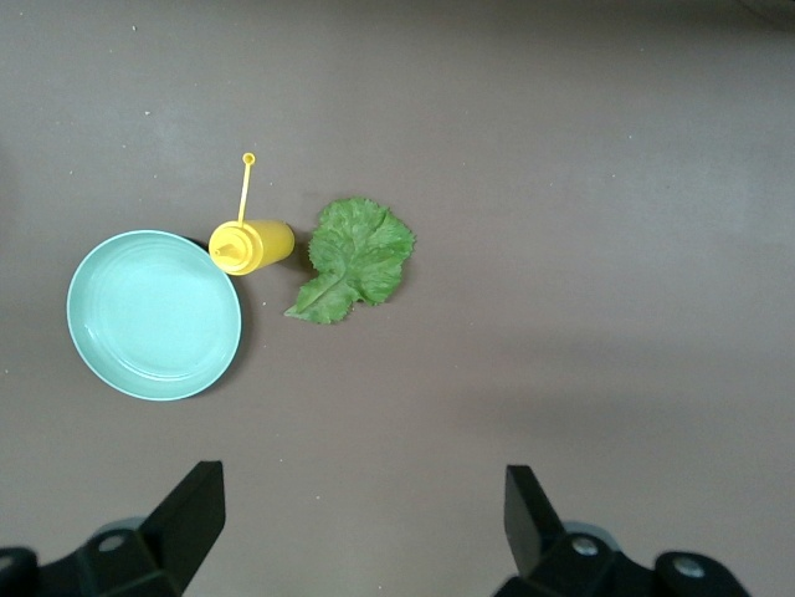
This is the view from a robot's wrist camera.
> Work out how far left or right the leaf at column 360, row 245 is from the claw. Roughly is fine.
3 centimeters to the left.
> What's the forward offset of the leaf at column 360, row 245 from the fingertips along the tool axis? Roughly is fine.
Roughly 39 centimeters.
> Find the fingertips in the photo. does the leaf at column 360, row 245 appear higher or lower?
Higher.
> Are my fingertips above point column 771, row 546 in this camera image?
Yes.
